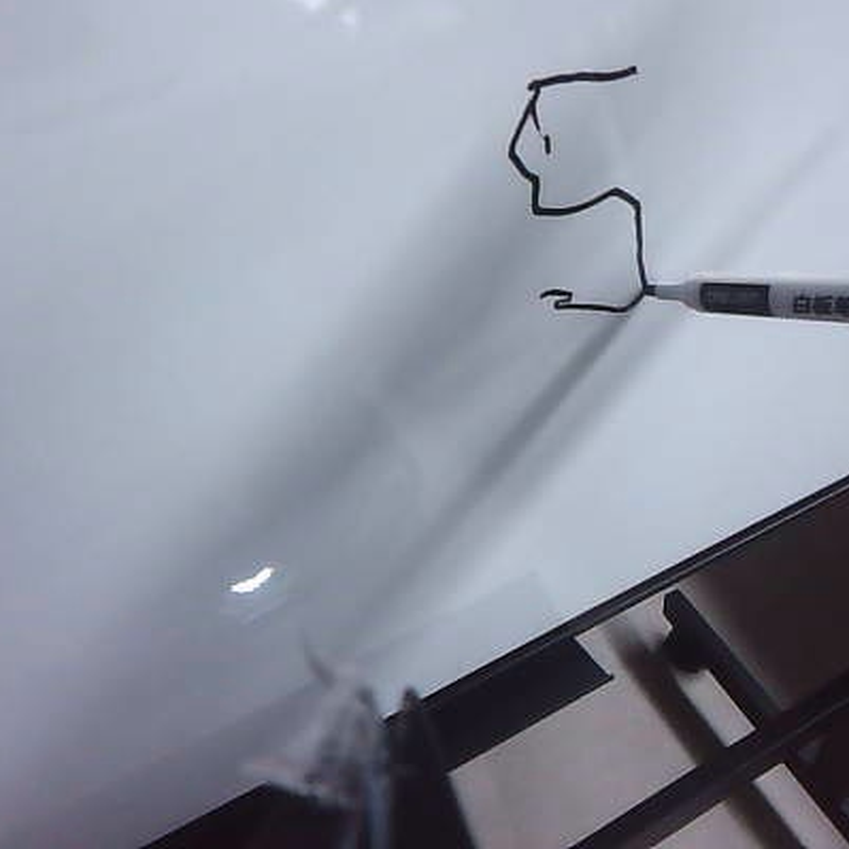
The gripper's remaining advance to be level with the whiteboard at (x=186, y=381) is eighteen centimetres.
